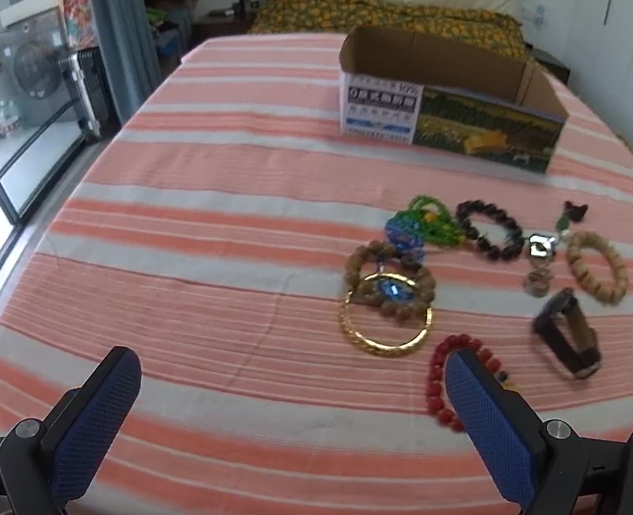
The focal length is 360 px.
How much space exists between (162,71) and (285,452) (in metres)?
2.244

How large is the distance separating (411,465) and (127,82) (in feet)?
6.544

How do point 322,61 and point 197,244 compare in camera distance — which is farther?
point 322,61

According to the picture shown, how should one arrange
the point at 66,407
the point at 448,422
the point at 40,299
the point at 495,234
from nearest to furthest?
the point at 66,407
the point at 448,422
the point at 40,299
the point at 495,234

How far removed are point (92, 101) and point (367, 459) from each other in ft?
6.688

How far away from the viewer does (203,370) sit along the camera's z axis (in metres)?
0.223

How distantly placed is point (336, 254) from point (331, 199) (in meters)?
0.068

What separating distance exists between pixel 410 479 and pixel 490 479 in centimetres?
5.4

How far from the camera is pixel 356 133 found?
420 millimetres

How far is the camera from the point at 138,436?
0.613ft

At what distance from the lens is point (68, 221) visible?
30.7 centimetres

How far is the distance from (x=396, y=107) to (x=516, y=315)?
0.257 meters

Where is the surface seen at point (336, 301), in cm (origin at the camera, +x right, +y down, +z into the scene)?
(1.5, 3.2, 26.7)

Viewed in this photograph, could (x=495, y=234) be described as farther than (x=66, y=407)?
Yes

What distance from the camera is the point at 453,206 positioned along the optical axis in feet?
1.140

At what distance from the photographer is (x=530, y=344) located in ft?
0.800

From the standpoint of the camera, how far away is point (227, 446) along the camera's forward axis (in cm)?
19.1

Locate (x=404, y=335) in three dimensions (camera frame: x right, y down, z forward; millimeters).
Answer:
(63, 56, 249)

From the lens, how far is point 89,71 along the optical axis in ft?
4.600

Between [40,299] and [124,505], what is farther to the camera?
[40,299]

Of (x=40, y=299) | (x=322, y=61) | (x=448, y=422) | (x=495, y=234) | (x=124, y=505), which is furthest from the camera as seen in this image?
(x=322, y=61)

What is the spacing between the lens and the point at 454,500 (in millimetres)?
170

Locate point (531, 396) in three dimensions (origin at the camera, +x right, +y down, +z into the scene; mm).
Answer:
(156, 100, 216)
